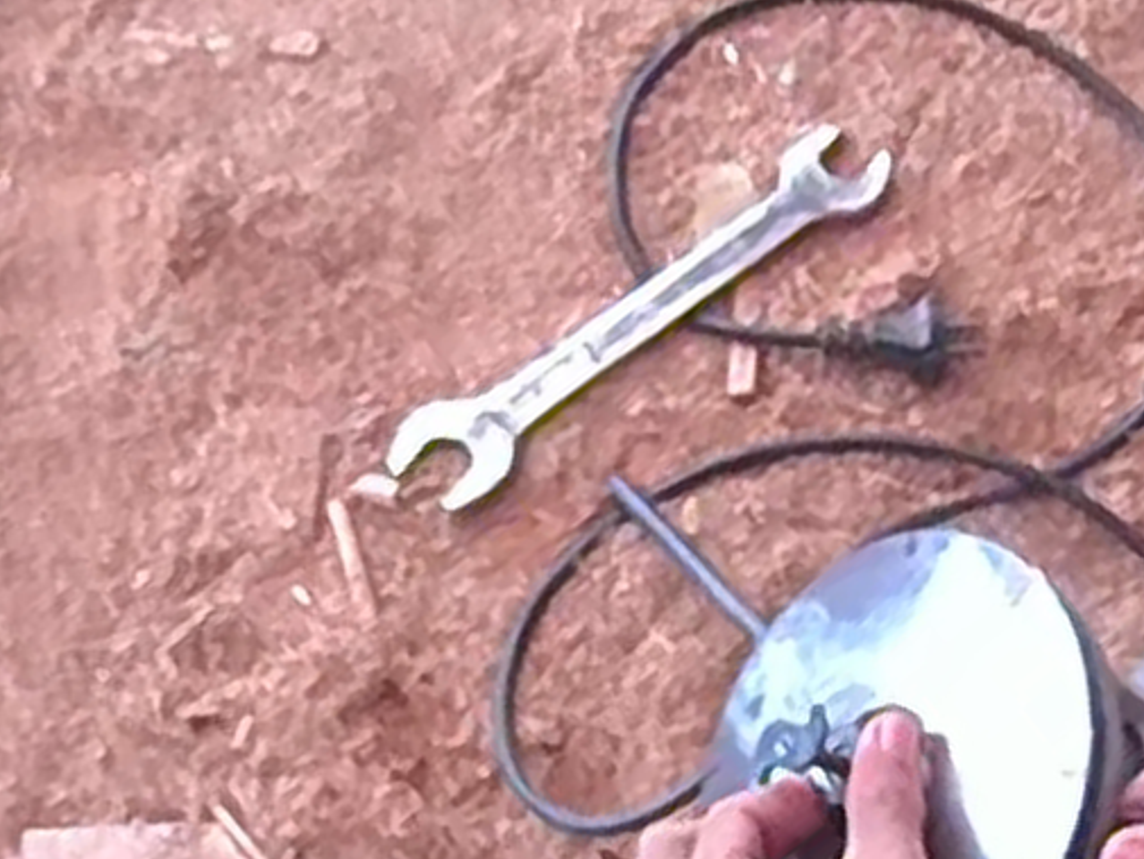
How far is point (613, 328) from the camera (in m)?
0.713
